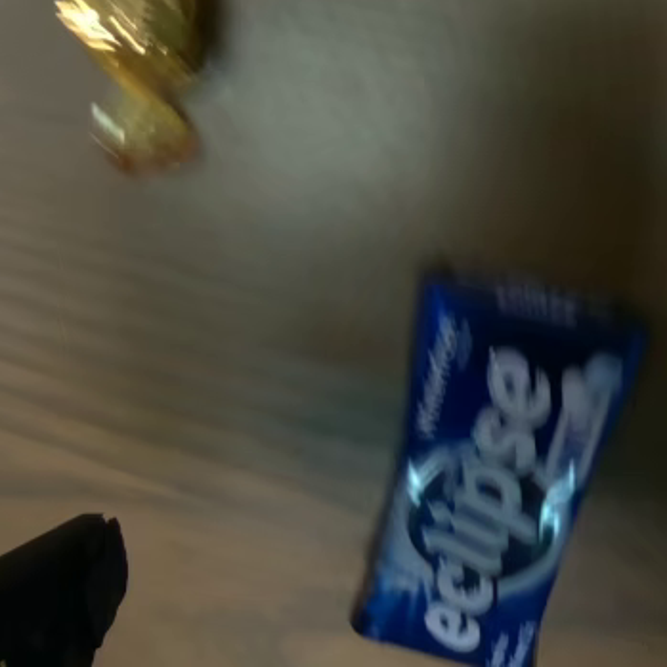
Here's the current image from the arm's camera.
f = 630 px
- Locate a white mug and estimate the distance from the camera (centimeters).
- Not in view.
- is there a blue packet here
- Yes.
